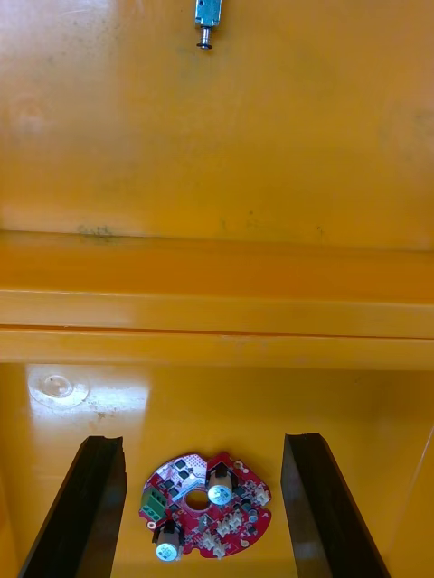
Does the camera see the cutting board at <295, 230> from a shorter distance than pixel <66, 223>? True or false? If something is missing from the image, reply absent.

absent

